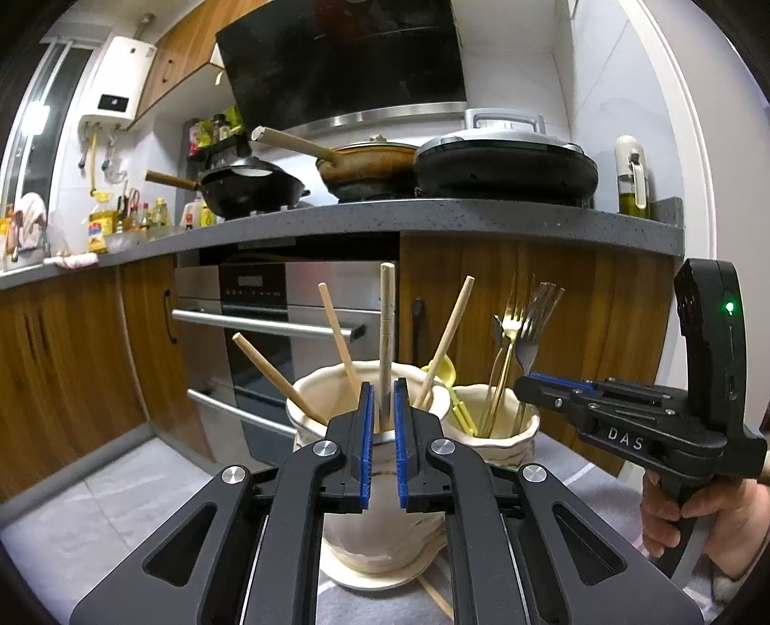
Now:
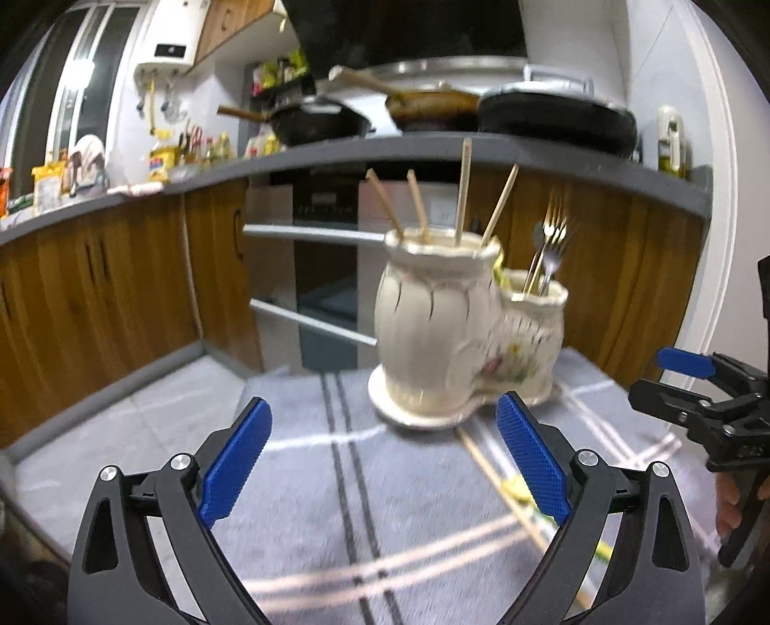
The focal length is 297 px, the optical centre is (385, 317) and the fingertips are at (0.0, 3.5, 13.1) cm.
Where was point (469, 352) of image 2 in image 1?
[418, 529]
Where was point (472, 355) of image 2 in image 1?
[421, 529]
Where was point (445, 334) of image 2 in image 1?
[386, 525]
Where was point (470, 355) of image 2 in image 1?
[419, 530]
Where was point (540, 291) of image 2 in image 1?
[508, 413]
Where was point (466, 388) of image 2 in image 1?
[420, 543]
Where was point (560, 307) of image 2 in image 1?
[531, 440]
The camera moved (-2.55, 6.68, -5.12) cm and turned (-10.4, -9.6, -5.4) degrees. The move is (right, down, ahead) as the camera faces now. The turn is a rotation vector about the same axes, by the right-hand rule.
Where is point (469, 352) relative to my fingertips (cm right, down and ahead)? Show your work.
Match in image 1: (418, 529)
Lens distortion: too large to triangulate
Depth: about 19.6 cm
Right of the camera: about 5.8 cm
Down from the camera: about 2.4 cm
From the fingertips = (right, down, depth) - fingertips = (5.8, 2.4, 19.6) - (0.0, 3.5, 13.1) = (5.8, -1.1, 6.5) cm
Would closing now pinch that exact spot? no
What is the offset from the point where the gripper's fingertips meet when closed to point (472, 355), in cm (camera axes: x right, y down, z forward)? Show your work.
Match in image 1: (421, 529)
Lens distortion: too large to triangulate
Depth: about 19.8 cm
Right of the camera: about 6.0 cm
Down from the camera: about 2.6 cm
From the fingertips = (right, down, depth) - fingertips = (6.0, 2.6, 19.8) - (0.0, 3.5, 13.1) = (6.0, -0.9, 6.7) cm
Would closing now pinch that exact spot? no
